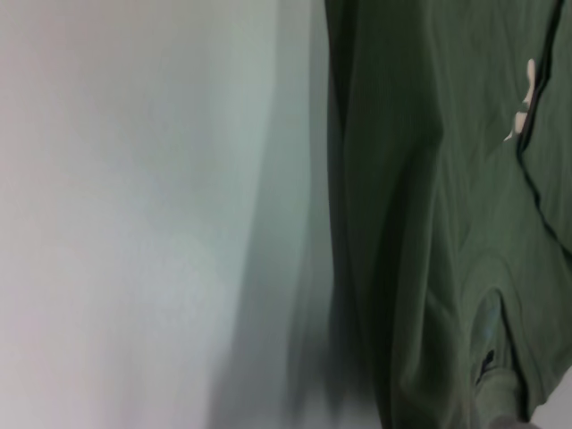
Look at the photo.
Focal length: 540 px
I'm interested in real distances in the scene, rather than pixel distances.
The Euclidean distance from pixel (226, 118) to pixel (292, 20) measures 4.3 cm.
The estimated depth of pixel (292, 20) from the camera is 17.3 cm.
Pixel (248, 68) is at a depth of 16.0 cm.
